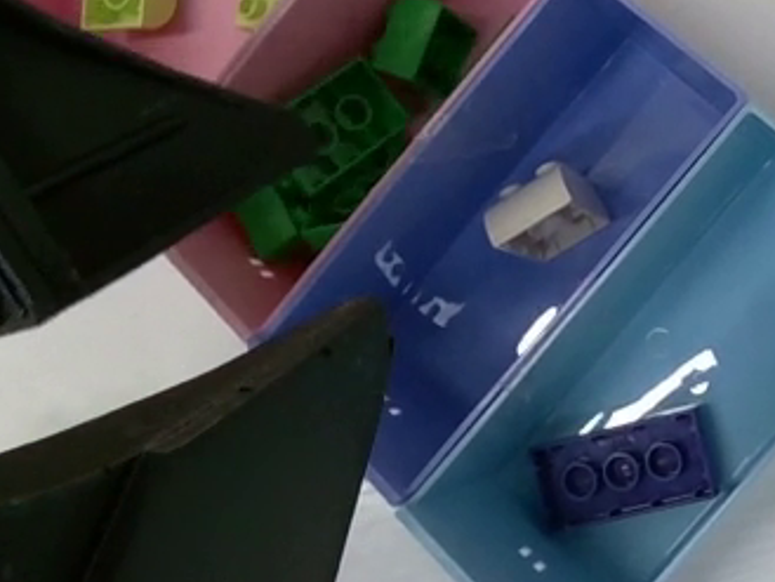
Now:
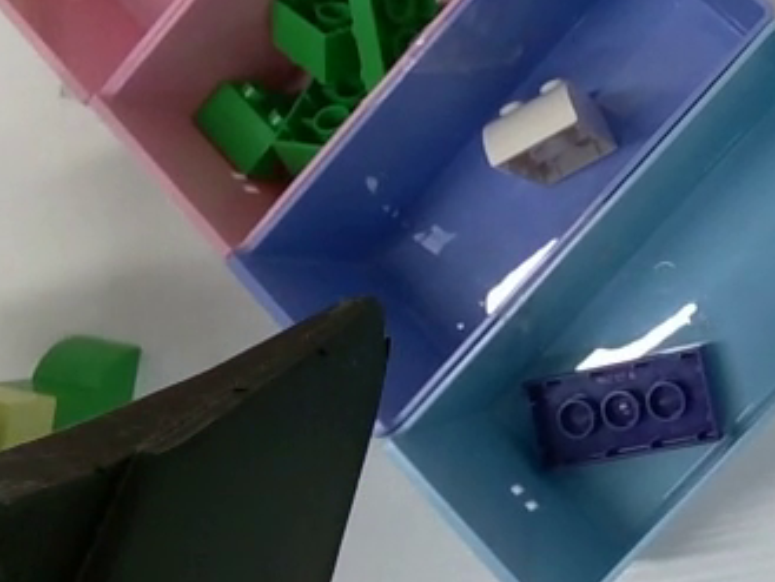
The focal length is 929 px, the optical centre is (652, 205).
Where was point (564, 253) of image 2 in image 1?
[563, 323]
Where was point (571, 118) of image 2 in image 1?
[565, 199]
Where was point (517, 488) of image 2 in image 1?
[525, 550]
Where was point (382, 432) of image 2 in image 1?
[396, 499]
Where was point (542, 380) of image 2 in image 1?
[547, 445]
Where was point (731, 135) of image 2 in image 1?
[715, 207]
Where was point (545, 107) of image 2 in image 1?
[540, 188]
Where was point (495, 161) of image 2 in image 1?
[497, 241]
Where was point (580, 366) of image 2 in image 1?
[582, 430]
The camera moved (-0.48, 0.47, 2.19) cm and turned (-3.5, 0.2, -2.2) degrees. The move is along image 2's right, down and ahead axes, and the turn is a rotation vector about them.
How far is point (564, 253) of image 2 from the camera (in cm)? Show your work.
Match in image 1: (563, 323)
Lens distortion: small
Corrected for the turn = (563, 323) rotated by (3.5, -0.2, 2.2) degrees = (557, 262)
Shift in y = 262 - 253 = 9 px, too small to triangulate
Depth by eye ≈ 26.1 cm
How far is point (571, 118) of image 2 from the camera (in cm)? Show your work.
Match in image 1: (565, 199)
Lens distortion: small
Corrected for the turn = (565, 199) rotated by (3.5, -0.2, 2.2) degrees = (563, 139)
Shift in y = 139 - 118 = 21 px
Pixels from centre = 139 - 205 = -66 px
Depth = (focal length × move down - pixels from centre × move ahead) / shift = (929 × 0.47 - (-66) × 2.19) / 21 = (436.63 - (-144.54)) / 21 = 581.17 / 21 = 27.7 cm
